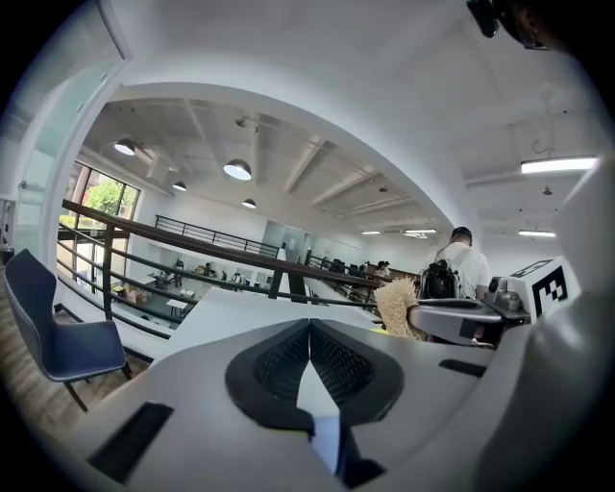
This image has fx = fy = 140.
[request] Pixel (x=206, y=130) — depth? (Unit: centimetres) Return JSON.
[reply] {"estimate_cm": 289.1}
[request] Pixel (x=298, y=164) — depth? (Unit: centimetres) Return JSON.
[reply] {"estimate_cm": 445.0}
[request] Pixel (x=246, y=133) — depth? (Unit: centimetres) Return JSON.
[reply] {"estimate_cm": 313.5}
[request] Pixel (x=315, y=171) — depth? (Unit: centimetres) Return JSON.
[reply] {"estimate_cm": 459.3}
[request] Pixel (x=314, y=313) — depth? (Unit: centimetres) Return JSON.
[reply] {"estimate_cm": 82.8}
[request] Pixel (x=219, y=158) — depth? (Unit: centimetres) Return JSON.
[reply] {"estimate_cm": 432.5}
